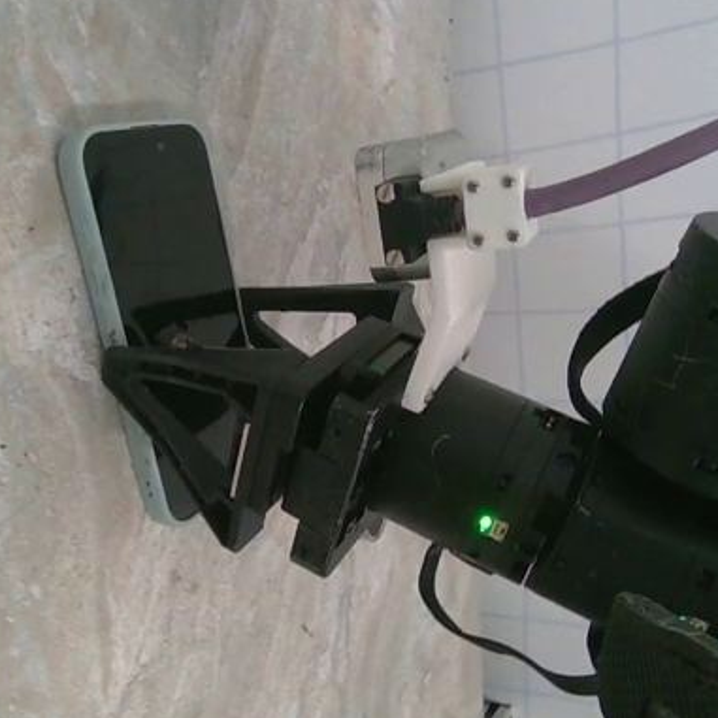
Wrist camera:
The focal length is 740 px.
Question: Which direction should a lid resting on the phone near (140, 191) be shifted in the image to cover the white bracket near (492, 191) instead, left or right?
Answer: right

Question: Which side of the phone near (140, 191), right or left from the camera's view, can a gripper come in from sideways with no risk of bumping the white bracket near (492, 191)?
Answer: left

